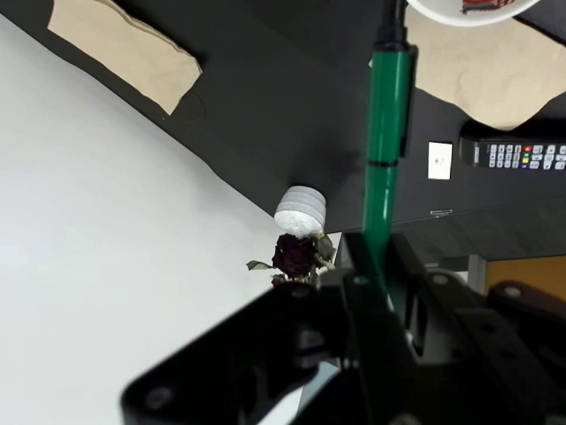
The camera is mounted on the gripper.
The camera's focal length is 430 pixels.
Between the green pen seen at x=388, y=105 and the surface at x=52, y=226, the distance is 58.6cm.
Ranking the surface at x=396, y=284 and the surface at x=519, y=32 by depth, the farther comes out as the surface at x=519, y=32.
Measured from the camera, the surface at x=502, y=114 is 43.0cm away.
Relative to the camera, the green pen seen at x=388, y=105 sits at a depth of 14.1cm.
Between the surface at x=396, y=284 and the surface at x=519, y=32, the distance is 31.0cm.
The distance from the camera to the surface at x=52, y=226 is 60.7cm.
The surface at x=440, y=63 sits 40.4cm from the camera.
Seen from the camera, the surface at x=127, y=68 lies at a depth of 53.3cm.
